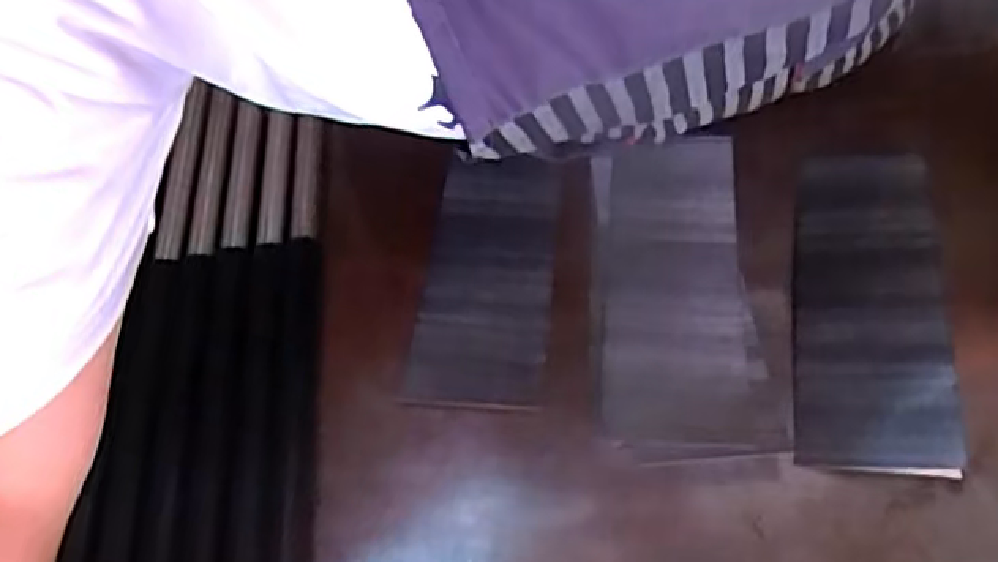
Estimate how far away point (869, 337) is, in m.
0.50
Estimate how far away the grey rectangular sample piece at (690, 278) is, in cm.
51.4
